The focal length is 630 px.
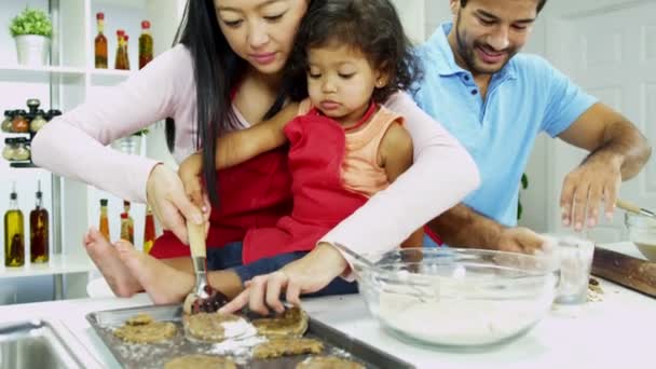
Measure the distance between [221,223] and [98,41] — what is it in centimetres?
176

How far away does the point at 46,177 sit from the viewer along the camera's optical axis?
288 centimetres

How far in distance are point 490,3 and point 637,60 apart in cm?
263

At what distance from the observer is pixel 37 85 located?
2.85m

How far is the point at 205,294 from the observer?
930 mm

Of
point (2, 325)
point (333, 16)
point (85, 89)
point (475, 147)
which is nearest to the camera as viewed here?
point (2, 325)

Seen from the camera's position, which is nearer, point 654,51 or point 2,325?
point 2,325

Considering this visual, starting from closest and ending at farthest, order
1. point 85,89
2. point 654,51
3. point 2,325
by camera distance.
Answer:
1. point 2,325
2. point 85,89
3. point 654,51

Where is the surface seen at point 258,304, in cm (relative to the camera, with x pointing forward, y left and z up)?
(82, 9, -16)

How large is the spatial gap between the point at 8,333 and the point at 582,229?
0.95 metres

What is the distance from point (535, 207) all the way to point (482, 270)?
139 inches

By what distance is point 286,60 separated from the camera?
1.22m

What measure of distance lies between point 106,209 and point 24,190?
43 centimetres

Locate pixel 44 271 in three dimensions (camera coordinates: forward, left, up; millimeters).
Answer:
(2525, 1130, -346)

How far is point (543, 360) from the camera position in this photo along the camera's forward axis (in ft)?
2.33

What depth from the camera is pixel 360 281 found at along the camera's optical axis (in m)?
0.80

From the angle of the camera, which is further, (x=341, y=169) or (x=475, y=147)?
(x=475, y=147)

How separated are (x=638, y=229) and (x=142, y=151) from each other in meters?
2.31

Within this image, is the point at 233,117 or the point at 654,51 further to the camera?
the point at 654,51

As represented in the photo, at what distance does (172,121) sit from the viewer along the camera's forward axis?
137 cm

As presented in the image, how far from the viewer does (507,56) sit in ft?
5.46

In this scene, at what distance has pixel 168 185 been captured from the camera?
1.01m

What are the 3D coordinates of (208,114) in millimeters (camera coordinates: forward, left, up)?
(1234, 232, 136)
